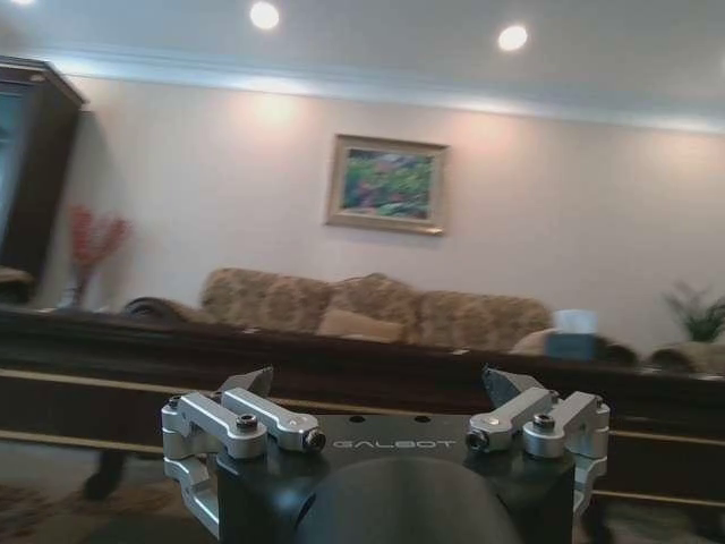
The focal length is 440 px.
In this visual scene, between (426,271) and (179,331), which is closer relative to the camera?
(179,331)

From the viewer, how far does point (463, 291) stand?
284.6cm

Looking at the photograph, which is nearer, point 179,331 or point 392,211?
point 179,331

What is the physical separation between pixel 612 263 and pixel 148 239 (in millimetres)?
3051

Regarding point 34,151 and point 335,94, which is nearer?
point 34,151

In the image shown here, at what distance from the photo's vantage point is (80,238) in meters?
2.682

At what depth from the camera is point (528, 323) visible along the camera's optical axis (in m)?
2.494

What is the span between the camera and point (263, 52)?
3.053 m

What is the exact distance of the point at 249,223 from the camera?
293.6 centimetres

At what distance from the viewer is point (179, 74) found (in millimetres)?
3149

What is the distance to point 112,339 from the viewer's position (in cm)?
67.9

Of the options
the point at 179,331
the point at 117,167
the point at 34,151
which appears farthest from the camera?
the point at 117,167

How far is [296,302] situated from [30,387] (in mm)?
1865

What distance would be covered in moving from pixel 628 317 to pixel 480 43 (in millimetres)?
1980

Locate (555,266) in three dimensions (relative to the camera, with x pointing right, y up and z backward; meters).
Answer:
(1.297, 0.047, -2.889)

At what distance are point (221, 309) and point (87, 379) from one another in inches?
73.02

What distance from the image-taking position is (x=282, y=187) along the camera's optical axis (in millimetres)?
2994

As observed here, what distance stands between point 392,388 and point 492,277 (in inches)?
92.08

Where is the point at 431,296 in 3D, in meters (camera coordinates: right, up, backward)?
(0.432, -0.131, -2.608)

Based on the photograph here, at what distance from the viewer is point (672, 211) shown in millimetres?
2994

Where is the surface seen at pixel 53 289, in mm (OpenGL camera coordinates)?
(-1944, -100, -2811)

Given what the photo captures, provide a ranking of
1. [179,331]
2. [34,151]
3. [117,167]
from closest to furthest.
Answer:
[179,331] < [34,151] < [117,167]

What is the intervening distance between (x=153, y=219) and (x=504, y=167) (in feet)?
7.867
